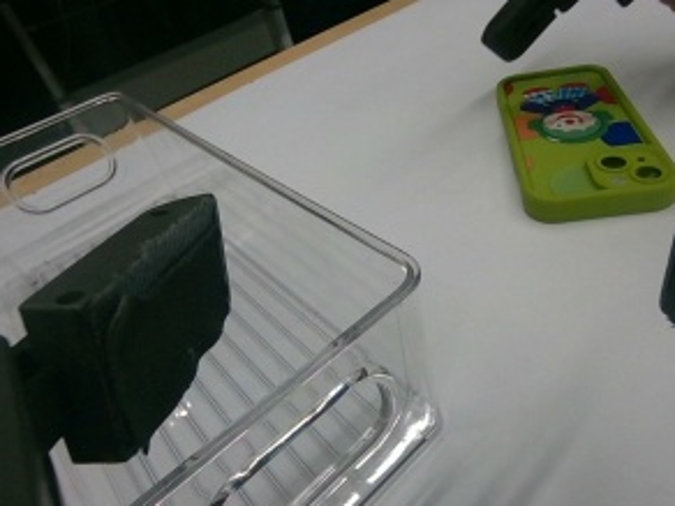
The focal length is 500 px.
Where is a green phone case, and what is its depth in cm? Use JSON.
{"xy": [595, 165], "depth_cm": 26.0}
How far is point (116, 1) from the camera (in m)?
1.583
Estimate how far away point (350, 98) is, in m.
0.408
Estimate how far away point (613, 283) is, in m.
0.214
